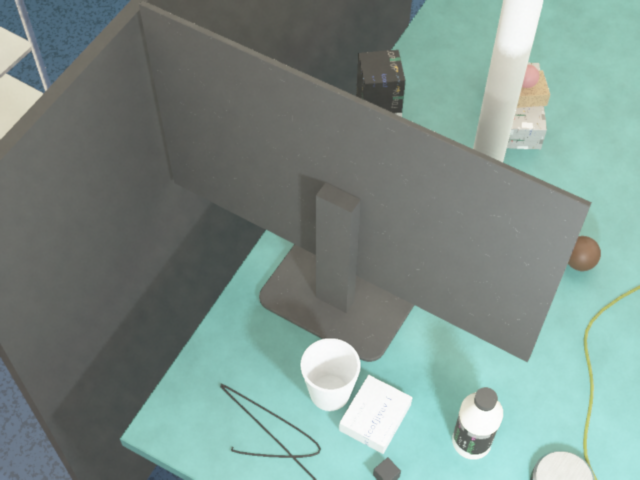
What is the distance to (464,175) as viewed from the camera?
1159 millimetres

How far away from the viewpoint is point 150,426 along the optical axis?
1433mm

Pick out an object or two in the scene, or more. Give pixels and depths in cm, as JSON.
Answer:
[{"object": "block", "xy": [386, 470], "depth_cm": 136.9}, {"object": "ball", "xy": [585, 254], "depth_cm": 154.0}]

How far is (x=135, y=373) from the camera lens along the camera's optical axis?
5.850 ft

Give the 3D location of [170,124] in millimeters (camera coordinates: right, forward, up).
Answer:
(-219, 1441, 169)

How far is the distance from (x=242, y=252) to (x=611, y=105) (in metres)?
0.78

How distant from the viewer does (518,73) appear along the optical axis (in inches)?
47.67

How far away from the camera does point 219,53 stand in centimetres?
124.2

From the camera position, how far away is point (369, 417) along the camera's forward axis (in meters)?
1.41

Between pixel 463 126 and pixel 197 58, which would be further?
pixel 463 126

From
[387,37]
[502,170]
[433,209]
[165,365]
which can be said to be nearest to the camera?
[502,170]

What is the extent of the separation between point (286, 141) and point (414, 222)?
0.20m

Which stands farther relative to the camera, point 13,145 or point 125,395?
point 125,395

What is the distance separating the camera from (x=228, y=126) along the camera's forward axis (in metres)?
1.36

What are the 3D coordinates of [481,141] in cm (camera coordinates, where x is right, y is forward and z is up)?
(21.8, 133.0, 13.3)

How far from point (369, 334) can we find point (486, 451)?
0.816 ft

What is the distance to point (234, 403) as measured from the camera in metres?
1.45

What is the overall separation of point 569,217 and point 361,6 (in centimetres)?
108.4
